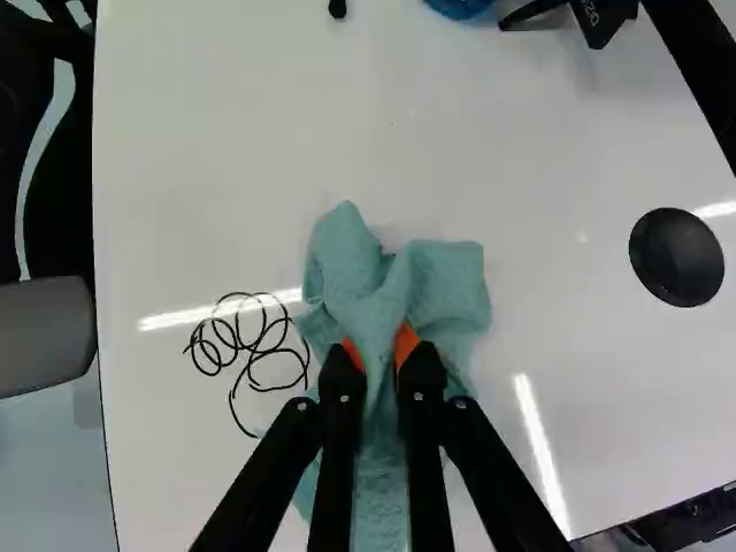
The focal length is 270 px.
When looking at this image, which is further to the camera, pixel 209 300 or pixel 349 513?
pixel 209 300

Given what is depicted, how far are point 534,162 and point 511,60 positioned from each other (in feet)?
0.377

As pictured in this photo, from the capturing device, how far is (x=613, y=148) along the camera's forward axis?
0.254 metres

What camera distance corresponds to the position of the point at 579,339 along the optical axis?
224 mm

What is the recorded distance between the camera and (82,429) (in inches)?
36.32

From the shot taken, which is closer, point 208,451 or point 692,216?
point 208,451

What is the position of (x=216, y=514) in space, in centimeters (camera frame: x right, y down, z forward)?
(-5.0, 7.0, 8.3)

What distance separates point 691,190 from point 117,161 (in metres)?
0.539

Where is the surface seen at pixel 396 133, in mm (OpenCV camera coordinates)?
(16, -144, 257)

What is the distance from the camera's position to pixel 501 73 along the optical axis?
26.8 centimetres

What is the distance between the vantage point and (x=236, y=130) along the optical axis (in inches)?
10.13

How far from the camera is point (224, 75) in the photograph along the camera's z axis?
268 millimetres

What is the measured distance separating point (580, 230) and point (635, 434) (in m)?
0.170

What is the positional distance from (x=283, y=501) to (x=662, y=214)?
355 mm

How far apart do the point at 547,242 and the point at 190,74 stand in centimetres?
37.9

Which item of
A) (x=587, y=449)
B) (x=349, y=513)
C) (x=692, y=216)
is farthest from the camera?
(x=692, y=216)

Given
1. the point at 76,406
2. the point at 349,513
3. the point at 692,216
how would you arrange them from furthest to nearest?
the point at 76,406 > the point at 692,216 > the point at 349,513

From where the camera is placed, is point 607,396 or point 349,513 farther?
point 607,396

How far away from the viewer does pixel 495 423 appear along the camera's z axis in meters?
0.213

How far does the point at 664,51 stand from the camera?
0.274 m

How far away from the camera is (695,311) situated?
22.8 cm

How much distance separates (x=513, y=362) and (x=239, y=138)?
314 mm

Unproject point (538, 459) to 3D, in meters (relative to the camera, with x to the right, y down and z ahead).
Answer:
(0.123, 0.132, 0.209)
